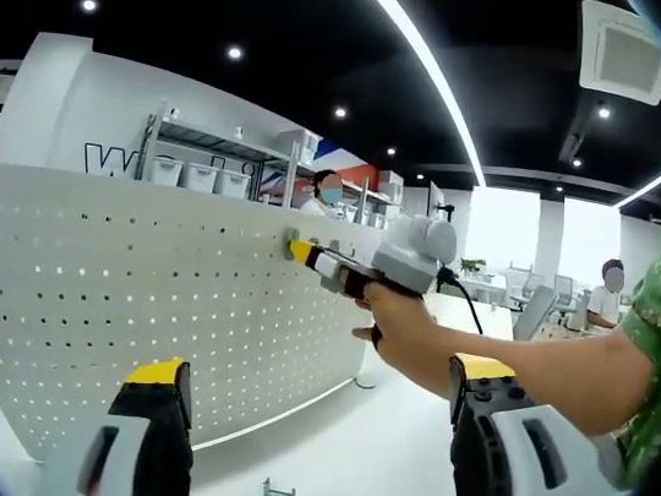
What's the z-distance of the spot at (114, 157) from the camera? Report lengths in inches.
65.4 inches
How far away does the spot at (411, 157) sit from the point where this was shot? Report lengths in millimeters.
5075 millimeters
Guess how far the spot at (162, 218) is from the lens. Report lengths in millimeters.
214 millimeters
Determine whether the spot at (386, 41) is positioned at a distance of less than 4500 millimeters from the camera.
yes
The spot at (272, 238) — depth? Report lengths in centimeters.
33.0 centimeters
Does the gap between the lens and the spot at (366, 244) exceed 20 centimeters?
yes
